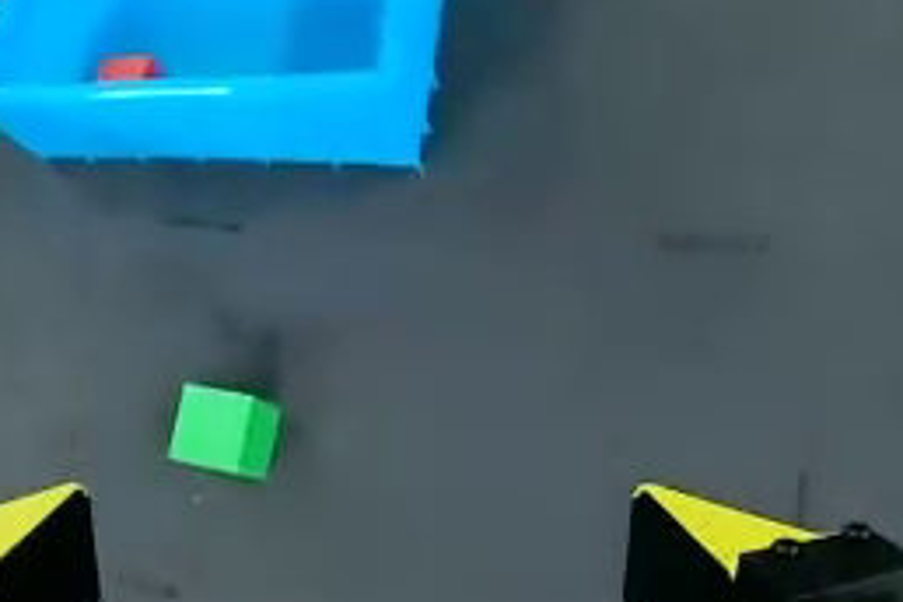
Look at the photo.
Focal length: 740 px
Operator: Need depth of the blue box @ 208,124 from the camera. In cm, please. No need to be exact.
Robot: approx. 30 cm
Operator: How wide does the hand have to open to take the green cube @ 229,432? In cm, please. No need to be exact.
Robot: approx. 4 cm
